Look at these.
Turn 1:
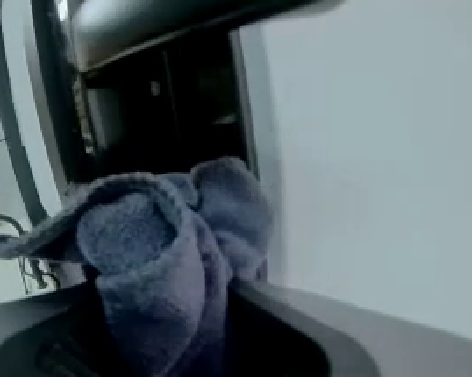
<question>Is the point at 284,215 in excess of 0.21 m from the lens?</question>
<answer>No.</answer>
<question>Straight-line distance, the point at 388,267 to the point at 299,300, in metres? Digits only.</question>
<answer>0.044</answer>
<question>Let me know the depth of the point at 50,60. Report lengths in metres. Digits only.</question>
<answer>0.140</answer>
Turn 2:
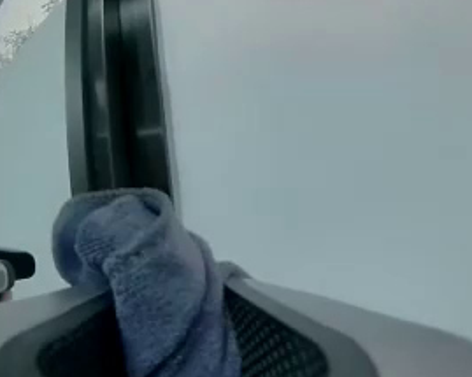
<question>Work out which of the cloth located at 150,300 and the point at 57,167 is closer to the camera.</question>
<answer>cloth located at 150,300</answer>
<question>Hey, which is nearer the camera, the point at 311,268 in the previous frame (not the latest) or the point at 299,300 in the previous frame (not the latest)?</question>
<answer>point at 299,300 in the previous frame (not the latest)</answer>
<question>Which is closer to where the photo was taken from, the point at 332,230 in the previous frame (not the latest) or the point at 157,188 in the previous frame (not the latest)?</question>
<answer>point at 157,188 in the previous frame (not the latest)</answer>
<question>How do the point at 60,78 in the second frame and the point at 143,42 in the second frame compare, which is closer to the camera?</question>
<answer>point at 143,42 in the second frame</answer>
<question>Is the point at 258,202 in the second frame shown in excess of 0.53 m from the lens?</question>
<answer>No.</answer>
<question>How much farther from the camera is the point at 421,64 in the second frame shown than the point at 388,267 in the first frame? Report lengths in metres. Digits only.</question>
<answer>0.113</answer>
